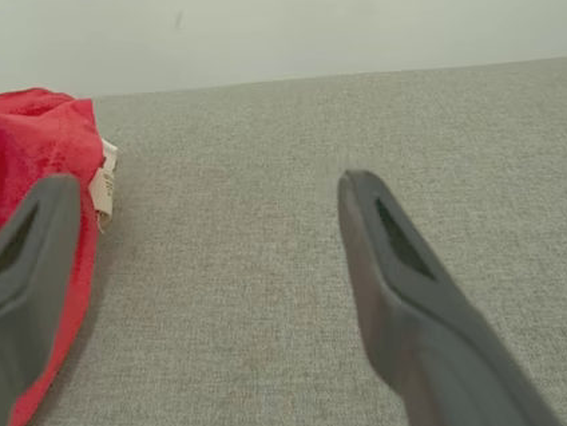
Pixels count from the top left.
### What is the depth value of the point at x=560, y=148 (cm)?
The depth is 34.4 cm.

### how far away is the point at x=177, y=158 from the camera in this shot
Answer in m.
It's about 0.370 m away.

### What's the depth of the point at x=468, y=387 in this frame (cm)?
That's 7.6 cm.

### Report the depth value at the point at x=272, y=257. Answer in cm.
Approximately 28.8 cm.

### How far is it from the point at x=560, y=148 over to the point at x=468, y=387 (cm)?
About 30.0 cm apart.

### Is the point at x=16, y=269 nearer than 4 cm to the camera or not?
Nope

